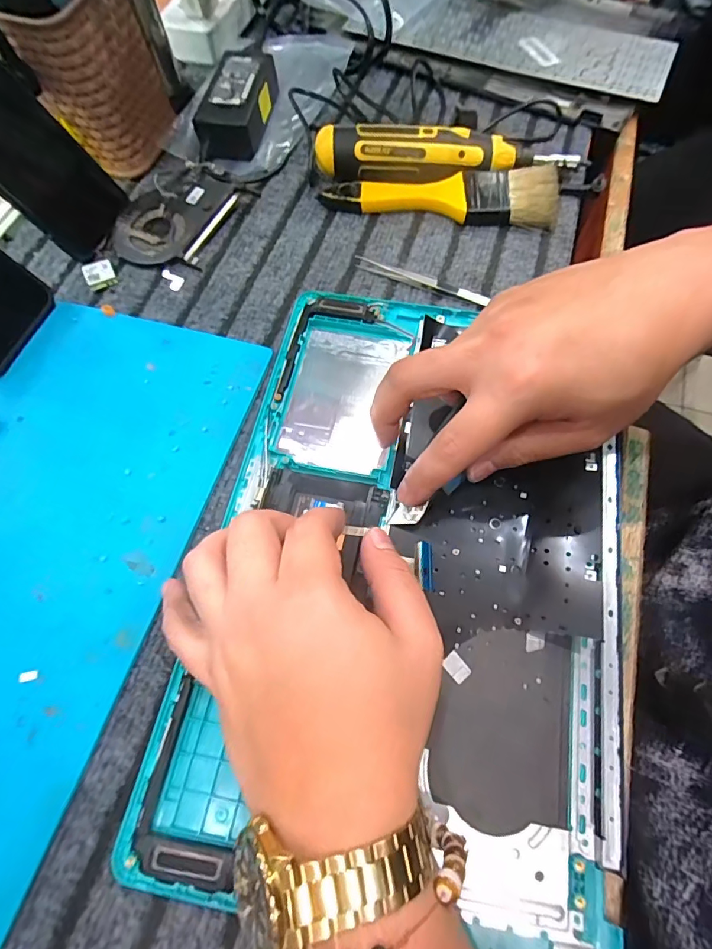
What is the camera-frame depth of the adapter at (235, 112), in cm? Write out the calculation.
Edges: (255, 49), (213, 161)
Real size across the line of sight: about 10.6 cm
Size in pixels = sqrt((255 - 213)^2 + (161 - 49)^2) = 120 px
Focal length: about 460 px
Distance = focal length * real size / size in pixels = 460 * 10.6 / 120 = 40.6 cm
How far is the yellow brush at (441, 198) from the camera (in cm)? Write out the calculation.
Edges: (318, 197), (559, 197)
Real size across the line of sight: about 19.5 cm
Size in pixels = 559 - 318 = 241 px
Distance = focal length * real size / size in pixels = 460 * 19.5 / 241 = 37.2 cm
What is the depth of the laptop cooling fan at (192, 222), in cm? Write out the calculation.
Edges: (208, 165), (121, 261)
Real size across the line of sight: about 10.4 cm
Size in pixels = sqrt((208 - 121)^2 + (261 - 165)^2) = 130 px
Distance = focal length * real size / size in pixels = 460 * 10.4 / 130 = 36.8 cm
